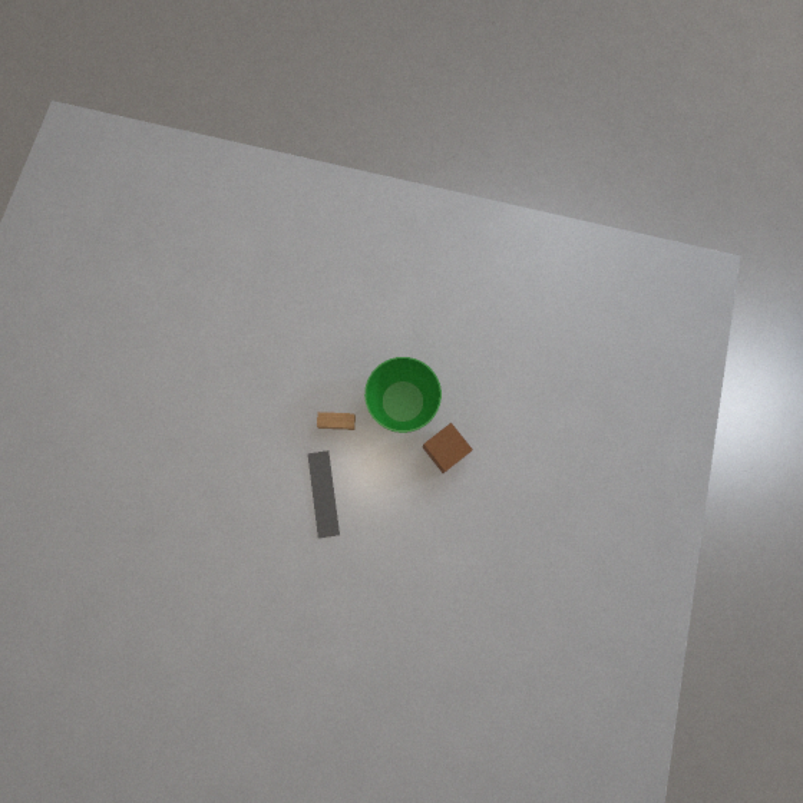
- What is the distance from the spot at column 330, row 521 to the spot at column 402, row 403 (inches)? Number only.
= 8
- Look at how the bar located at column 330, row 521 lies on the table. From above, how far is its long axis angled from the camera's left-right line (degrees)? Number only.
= 81
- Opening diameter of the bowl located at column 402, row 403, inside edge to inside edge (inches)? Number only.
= 4
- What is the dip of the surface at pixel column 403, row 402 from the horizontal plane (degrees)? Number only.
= 0
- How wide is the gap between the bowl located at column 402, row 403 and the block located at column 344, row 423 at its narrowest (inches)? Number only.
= 1
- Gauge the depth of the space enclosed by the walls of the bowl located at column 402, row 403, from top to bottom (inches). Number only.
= 2
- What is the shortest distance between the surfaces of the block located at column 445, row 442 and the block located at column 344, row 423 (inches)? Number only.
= 4
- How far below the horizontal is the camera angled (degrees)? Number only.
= 79
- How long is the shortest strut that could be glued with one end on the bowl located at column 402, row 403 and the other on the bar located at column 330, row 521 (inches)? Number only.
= 3
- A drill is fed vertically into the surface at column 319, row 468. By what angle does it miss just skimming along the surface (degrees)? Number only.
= 90
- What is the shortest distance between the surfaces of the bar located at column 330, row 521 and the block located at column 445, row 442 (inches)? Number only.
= 5
